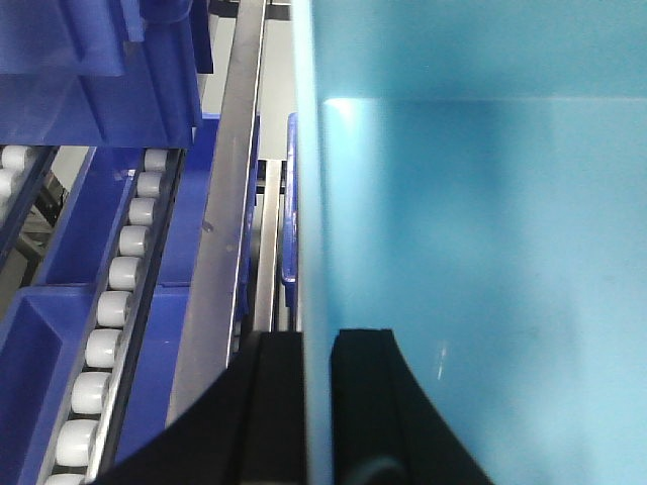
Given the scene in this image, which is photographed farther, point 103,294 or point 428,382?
point 103,294

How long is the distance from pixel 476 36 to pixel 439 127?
0.04 m

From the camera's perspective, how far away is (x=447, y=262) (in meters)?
0.21

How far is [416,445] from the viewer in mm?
77

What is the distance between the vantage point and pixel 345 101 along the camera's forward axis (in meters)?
0.24

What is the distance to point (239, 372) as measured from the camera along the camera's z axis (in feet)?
0.31

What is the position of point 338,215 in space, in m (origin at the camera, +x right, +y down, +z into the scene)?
(0.012, -0.003, 0.226)

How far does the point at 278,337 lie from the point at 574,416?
0.15 meters

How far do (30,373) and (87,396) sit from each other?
0.53 metres

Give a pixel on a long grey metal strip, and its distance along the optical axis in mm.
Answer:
(218, 262), 420 mm

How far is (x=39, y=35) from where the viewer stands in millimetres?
337

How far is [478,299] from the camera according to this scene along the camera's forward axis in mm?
204

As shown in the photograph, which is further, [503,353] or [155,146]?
[155,146]

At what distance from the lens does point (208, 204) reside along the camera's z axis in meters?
0.46

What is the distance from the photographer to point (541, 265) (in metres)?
0.20

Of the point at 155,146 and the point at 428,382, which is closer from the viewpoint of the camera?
the point at 428,382

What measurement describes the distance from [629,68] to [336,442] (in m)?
0.21

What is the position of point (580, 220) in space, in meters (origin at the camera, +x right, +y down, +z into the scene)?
(0.109, 0.000, 0.203)
